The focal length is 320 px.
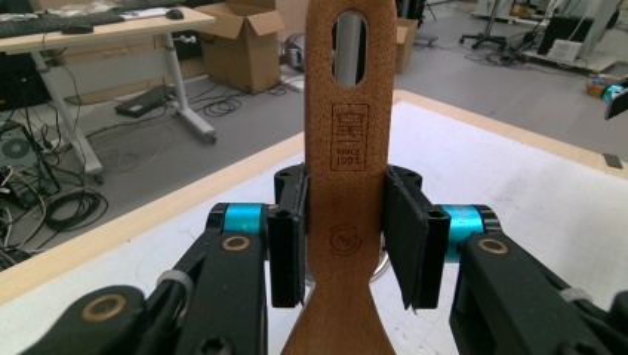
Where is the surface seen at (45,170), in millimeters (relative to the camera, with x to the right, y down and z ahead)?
(-1136, -28, 1344)

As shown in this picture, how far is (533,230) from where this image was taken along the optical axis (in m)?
0.408

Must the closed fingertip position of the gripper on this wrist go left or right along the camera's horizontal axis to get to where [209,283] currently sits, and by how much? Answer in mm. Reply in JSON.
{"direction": "left", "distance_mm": 29}

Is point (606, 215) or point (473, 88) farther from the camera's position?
point (473, 88)

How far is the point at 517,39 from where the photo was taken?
331.1cm

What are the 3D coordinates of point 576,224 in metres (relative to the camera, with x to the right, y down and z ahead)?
(0.346, 0.062, 0.420)

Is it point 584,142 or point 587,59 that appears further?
point 587,59

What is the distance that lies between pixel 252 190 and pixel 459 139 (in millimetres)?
390

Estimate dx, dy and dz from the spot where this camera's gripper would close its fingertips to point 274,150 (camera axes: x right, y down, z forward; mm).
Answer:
(-78, -55, 441)

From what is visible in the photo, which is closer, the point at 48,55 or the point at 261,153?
the point at 261,153

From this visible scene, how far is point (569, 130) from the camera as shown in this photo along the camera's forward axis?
2.008 meters

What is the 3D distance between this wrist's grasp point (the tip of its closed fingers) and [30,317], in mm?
362

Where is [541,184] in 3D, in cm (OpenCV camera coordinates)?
(34.8, 1.0, 49.0)

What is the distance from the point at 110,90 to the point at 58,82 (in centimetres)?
75.0

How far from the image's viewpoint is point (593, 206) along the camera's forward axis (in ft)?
1.478

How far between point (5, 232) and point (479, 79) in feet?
10.476

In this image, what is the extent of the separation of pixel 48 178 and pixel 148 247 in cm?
137.1

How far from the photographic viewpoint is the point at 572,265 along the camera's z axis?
36.5cm

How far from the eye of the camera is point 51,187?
54.64 inches

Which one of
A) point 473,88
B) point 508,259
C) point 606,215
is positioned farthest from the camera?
point 473,88

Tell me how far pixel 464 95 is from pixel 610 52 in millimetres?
2114

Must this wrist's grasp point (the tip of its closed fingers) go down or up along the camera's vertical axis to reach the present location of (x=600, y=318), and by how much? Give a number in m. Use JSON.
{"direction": "down", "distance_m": 0.017}

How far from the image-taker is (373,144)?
0.298 feet

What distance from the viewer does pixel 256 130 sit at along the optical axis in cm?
191.8

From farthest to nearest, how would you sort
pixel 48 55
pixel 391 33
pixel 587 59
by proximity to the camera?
pixel 587 59 > pixel 48 55 > pixel 391 33

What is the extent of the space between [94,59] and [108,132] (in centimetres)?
43.0

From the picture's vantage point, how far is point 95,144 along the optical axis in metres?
1.763
